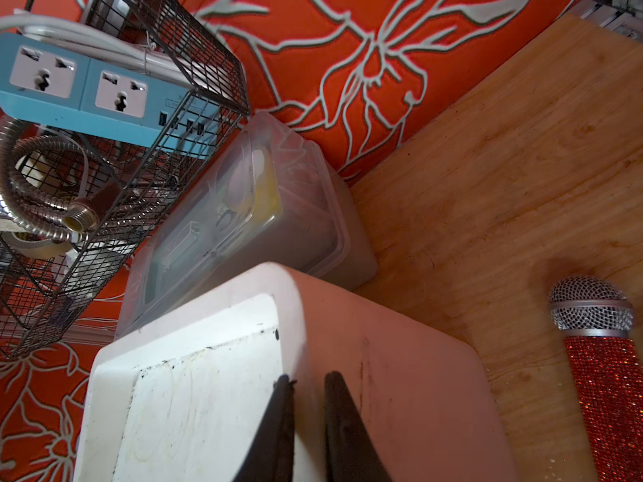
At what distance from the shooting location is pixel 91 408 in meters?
0.219

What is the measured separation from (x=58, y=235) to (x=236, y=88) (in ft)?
0.728

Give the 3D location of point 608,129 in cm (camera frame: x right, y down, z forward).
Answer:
(29.7, -10.8, 29.0)

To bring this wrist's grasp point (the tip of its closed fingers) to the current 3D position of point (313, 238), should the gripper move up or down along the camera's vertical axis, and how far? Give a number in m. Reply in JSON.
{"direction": "up", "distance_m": 0.052}

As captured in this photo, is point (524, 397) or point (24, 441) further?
point (24, 441)

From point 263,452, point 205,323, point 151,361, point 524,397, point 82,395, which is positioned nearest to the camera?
point 263,452

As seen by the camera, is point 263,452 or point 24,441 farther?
point 24,441

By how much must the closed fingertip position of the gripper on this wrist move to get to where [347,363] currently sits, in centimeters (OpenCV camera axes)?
(1.2, -0.8, 0.1)

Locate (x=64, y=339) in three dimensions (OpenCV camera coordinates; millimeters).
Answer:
(-704, 252, 714)

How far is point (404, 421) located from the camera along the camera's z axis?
11.0cm

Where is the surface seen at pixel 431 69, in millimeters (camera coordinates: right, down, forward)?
(161, -235, 399)

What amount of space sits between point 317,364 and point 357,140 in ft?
1.411

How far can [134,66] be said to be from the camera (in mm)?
238

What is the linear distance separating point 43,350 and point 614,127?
1.156 meters

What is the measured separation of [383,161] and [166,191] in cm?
34.3

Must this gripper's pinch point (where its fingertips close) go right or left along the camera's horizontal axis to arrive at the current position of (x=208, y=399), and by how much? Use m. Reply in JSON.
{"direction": "left", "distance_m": 0.068}

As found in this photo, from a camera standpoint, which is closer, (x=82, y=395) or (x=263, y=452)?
(x=263, y=452)

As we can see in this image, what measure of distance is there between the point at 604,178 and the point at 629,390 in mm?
184

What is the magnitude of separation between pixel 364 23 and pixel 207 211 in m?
0.312

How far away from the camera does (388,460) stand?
0.312 feet

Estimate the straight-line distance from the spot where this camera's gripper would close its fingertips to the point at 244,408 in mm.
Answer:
75

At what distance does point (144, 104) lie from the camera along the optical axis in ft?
0.758

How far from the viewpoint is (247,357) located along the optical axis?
156mm

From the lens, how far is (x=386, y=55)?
0.378 metres

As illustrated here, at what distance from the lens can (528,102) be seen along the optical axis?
13.85 inches

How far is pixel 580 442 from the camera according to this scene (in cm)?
23.7

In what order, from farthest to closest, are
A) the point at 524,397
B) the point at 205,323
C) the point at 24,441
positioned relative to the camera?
the point at 24,441, the point at 524,397, the point at 205,323
